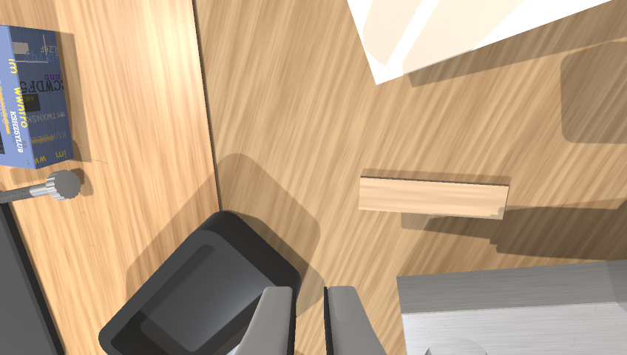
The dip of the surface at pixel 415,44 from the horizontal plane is 34 degrees.
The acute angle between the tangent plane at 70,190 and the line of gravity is 0 degrees.
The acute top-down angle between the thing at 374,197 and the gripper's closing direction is 1 degree.
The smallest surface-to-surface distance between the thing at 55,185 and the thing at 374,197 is 18 cm.
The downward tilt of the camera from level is 71 degrees.
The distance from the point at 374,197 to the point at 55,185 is 20 cm.
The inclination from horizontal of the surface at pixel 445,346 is 0 degrees.
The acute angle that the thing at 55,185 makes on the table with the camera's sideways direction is 13 degrees.
